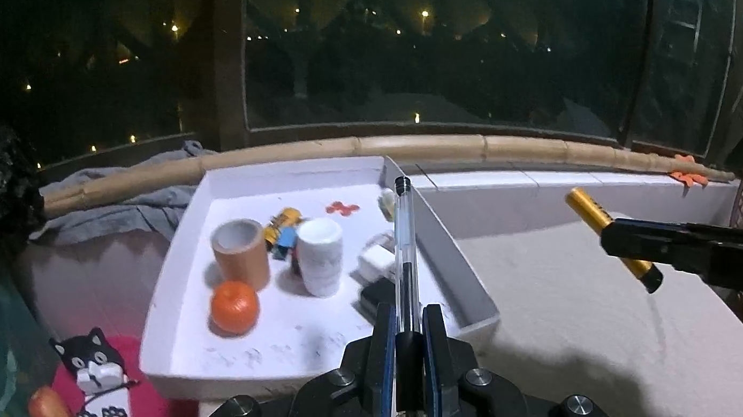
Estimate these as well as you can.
**Toward which side of the frame must the bamboo rail seen at 463,148 be moved to get to the brown cup seen at 241,253? Say left or right. Answer in JSON.**
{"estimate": "left"}

**From the camera's view, to reach the lighter seen at 597,217, which way must the brown cup seen at 241,253 travel horizontally? Answer in JSON.**
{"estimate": "right"}

**Someone wants to drag the white cup seen at 320,255 to the lighter seen at 597,217. Do they drag it right or left in the picture? Answer in JSON.**
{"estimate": "right"}

**In this gripper camera view, is the white cup seen at 320,255 too wide to fit between fingers that open to 2.8 cm? Answer in JSON.**
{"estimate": true}

**Compared with the white tray seen at 168,271, which side is the lighter seen at 597,217 on in the image, left or right? Answer in JSON.**
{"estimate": "right"}

**With respect to the bamboo rail seen at 463,148, where is the brown cup seen at 241,253 in depth from the camera: farther or closer? Answer in JSON.**
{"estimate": "closer"}

**Which way must the grey cloth seen at 147,218 move to reach the lighter seen at 597,217, left or right? Answer in JSON.**
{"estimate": "right"}

